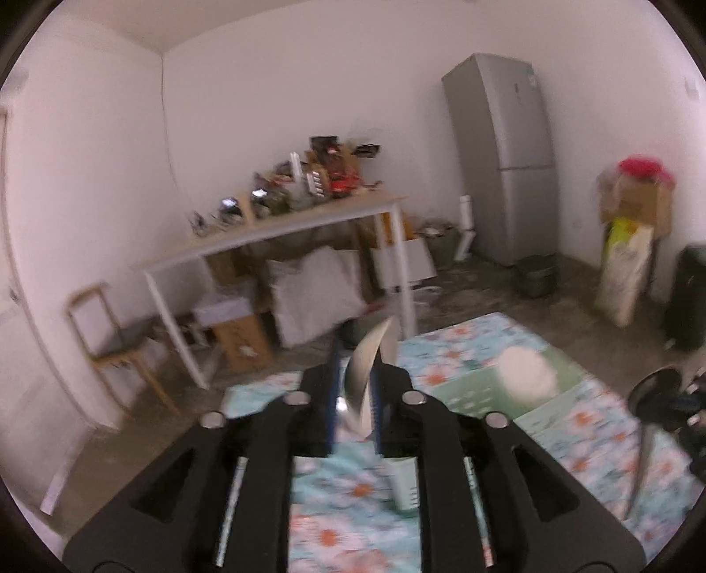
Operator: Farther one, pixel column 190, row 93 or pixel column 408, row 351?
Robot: Probably pixel column 190, row 93.
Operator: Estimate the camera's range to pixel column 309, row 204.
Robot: Its depth is about 4 feet.
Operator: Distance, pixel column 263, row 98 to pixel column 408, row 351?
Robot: Close to 8 feet.
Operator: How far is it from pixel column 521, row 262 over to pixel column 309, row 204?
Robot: Looks like 4 feet.
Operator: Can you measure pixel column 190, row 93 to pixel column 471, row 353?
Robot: approx 9 feet
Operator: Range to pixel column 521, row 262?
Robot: The depth is 5 feet.
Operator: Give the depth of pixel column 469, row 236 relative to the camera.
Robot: Pixel column 469, row 236 sits about 7 feet away.
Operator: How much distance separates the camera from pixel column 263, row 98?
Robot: I'd estimate 6 feet.
